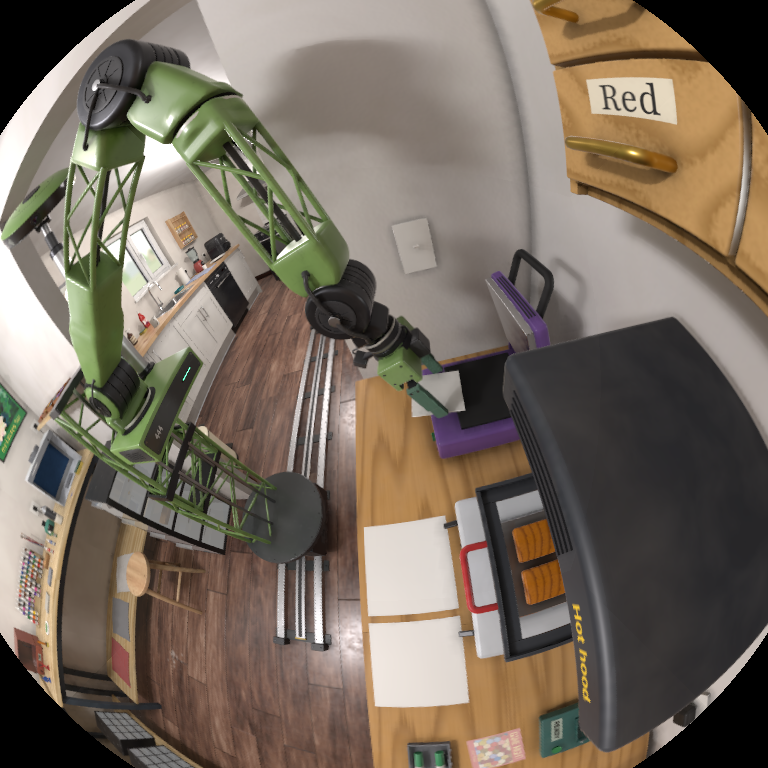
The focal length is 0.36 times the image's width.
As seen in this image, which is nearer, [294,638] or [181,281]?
[294,638]

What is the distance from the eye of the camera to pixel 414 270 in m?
0.572

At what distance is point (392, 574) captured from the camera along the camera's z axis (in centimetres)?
40.5

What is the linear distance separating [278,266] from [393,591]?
0.525 metres

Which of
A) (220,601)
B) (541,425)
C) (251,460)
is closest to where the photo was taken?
(541,425)

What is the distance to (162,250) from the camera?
2.513 m

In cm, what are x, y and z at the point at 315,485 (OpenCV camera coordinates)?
(-34.2, 50.7, 128.7)

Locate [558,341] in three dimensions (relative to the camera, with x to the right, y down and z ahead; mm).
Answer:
(404, -98, 546)

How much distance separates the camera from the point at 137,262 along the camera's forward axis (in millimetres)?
2123

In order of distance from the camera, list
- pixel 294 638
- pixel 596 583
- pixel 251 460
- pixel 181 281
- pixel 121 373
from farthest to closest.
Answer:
pixel 181 281
pixel 251 460
pixel 294 638
pixel 121 373
pixel 596 583

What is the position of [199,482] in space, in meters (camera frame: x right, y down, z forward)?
(-0.694, 0.370, 0.831)

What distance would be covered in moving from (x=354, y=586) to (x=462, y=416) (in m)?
1.151

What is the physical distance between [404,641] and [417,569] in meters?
0.138

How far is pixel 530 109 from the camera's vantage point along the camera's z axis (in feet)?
0.878

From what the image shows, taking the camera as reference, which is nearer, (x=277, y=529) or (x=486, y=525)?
(x=486, y=525)

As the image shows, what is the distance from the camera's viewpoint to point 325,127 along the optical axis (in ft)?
1.106

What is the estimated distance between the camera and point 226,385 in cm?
252.7

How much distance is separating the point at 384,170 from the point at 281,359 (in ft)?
7.633

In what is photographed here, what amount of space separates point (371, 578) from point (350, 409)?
1.485 meters

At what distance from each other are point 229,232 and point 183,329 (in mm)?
2671

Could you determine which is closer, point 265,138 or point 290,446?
point 265,138

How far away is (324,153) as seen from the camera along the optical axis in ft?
1.235

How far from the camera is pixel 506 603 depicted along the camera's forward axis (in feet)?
0.627
